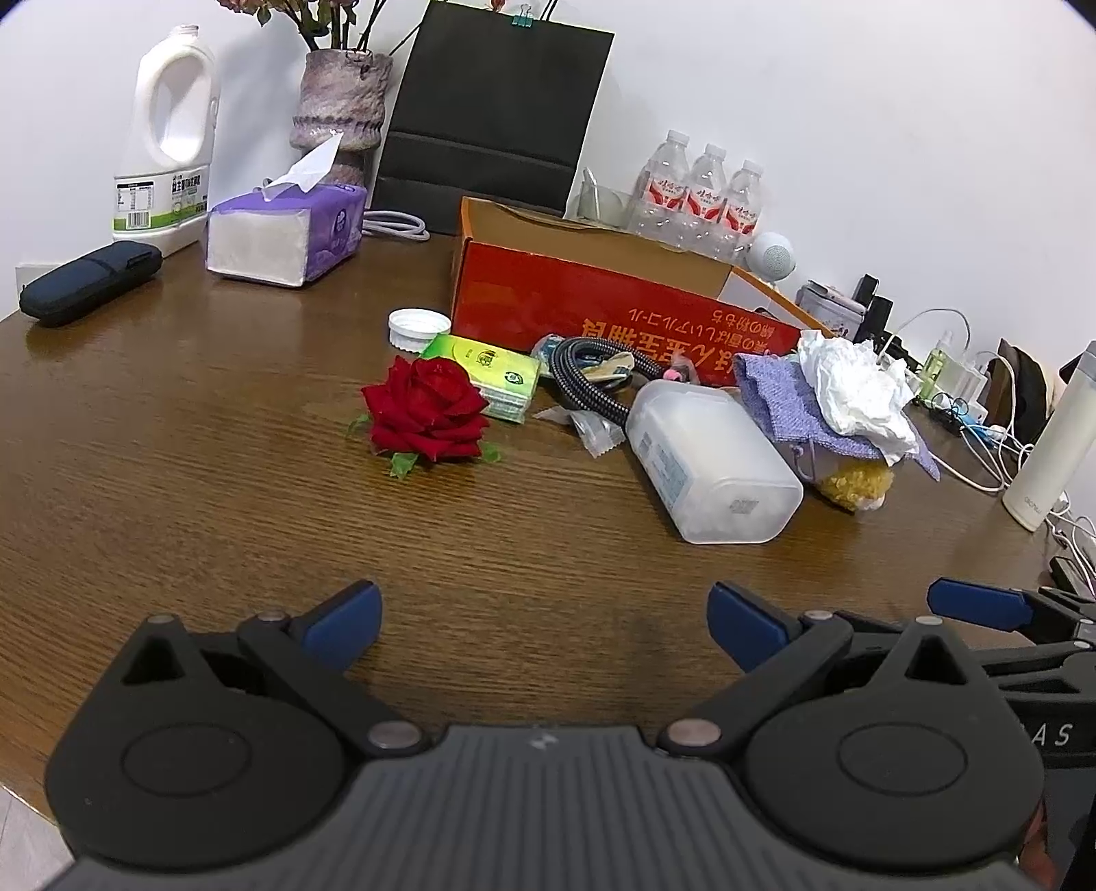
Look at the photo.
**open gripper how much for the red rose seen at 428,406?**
Roughly 50 millimetres.

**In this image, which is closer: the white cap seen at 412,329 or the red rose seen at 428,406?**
The red rose.

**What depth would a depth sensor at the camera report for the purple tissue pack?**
Roughly 334 millimetres.

